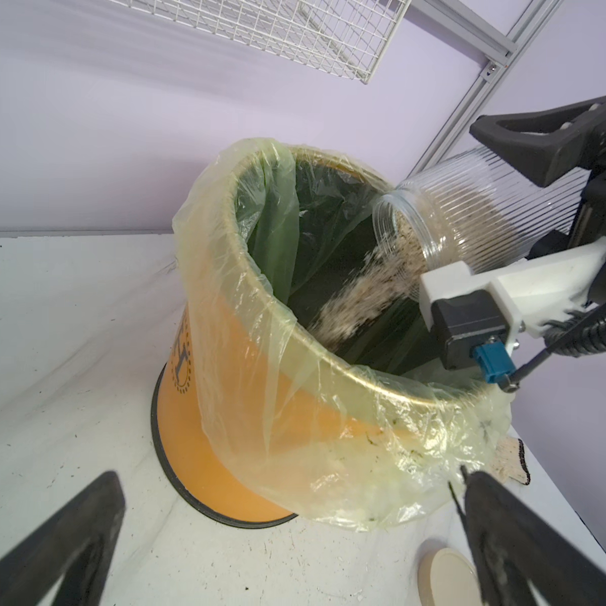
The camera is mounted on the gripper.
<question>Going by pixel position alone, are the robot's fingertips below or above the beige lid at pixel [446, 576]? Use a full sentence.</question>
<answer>The robot's fingertips appear above the beige lid at pixel [446, 576] in the picture.</answer>
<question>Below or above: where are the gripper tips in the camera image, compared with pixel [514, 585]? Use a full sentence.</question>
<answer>In the camera image, the gripper tips are above pixel [514, 585].</answer>
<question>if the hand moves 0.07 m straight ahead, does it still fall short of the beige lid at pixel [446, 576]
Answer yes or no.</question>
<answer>Yes</answer>
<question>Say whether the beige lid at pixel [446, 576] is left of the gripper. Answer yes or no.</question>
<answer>No</answer>
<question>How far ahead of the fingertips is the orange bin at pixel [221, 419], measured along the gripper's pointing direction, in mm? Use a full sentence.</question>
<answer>To be level with the orange bin at pixel [221, 419], the gripper must still advance 77 mm.</answer>
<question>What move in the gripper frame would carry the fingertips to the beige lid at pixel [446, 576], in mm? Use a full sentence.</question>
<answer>Using the gripper's own axes, the move from the fingertips to the beige lid at pixel [446, 576] is 169 mm to the right, 358 mm down and 152 mm forward.</answer>
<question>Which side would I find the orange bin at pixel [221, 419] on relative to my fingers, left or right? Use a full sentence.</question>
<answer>To grasp the orange bin at pixel [221, 419], the jaws have to slide left.</answer>
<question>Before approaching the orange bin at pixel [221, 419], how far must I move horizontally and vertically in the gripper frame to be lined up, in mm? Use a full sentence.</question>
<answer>To line the gripper up with the orange bin at pixel [221, 419] in its own frame, it should move 43 mm to the left and 52 mm down.</answer>
